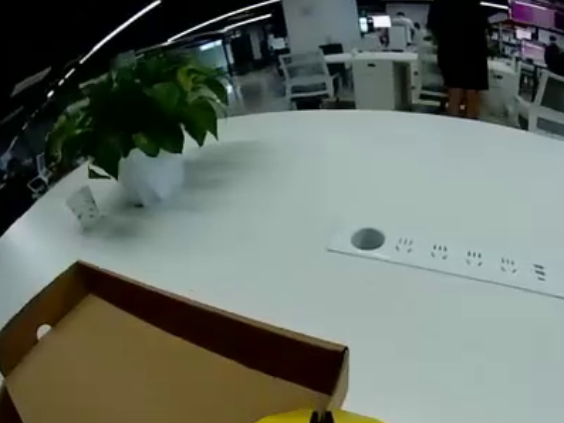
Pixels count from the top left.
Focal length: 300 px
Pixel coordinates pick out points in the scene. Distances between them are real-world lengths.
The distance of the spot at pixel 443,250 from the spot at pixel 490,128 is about 60.4 cm.
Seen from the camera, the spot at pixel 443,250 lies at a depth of 33.6 cm.
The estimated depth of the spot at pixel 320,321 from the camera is 29.2 cm.
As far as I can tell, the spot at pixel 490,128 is 69.1 cm from the camera.
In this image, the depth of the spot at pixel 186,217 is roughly 54.7 cm.
